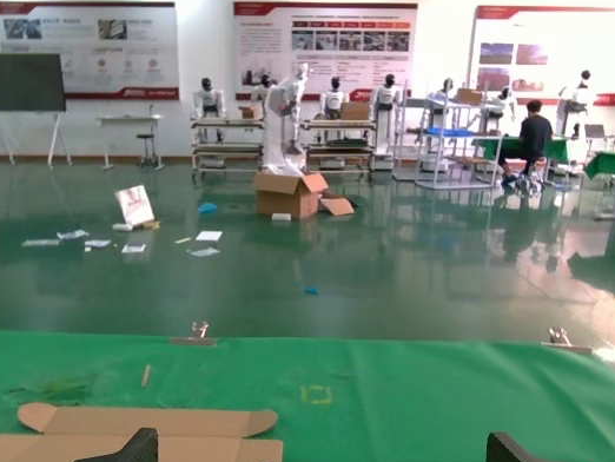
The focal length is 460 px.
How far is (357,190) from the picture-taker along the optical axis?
586.5 centimetres

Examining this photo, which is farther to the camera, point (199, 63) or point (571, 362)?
point (199, 63)

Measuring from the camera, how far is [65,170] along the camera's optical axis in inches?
248.06

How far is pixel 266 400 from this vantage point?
585mm

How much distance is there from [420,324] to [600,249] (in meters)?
2.568

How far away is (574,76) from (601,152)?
2.896 meters

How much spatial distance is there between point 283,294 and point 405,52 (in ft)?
16.649

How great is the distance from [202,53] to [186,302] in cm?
485.3

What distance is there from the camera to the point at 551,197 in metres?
6.322

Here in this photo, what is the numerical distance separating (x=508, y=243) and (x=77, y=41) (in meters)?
5.973

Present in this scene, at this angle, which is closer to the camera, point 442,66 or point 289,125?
point 289,125

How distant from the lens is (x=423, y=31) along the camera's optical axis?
655.7cm

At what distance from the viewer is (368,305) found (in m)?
2.804

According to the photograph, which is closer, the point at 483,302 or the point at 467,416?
the point at 467,416

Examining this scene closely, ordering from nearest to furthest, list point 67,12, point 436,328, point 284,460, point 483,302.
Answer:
point 284,460 → point 436,328 → point 483,302 → point 67,12

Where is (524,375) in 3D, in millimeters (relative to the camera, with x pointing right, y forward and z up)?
(308, 654, -205)

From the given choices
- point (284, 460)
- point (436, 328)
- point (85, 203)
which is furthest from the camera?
point (85, 203)

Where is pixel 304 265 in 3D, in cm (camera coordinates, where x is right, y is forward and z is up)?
(-2.4, 337.9, -25.5)

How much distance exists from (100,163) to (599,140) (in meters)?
7.179

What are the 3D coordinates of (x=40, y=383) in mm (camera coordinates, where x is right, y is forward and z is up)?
(-358, 599, -205)

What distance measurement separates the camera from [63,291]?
8.979 feet

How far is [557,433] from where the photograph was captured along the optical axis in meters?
0.538

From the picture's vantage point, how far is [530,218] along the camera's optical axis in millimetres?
5222
